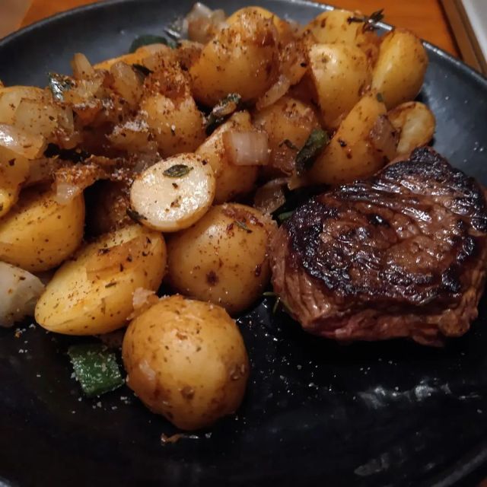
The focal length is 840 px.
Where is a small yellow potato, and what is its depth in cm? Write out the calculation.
Position in the image: (186, 362)
Opposite edges: (148, 310), (225, 414)
Span in the image = √((225 - 148)² + (414 - 310)²) = 129 px
Physical span ≈ 3.9 cm
Distance = focal length × physical span / span in the image = 840 × 3.9 / 129 = 25.4 cm
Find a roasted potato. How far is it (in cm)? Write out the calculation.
Position in the image: (102, 282)
Opposite edges: (44, 326), (161, 237)
Span in the image = √((161 - 44)² + (326 - 237)²) = 147 px
Physical span ≈ 4.7 cm
Distance = focal length × physical span / span in the image = 840 × 4.7 / 147 = 26.9 cm
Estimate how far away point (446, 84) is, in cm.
35.3
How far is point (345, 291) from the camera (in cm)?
25.7
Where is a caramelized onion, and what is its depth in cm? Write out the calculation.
Position in the image: (246, 148)
Opposite edges: (223, 142), (269, 153)
Span in the image = √((269 - 223)² + (153 - 142)²) = 47 px
Physical span ≈ 1.7 cm
Distance = focal length × physical span / span in the image = 840 × 1.7 / 47 = 30.4 cm
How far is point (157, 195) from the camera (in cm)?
27.5
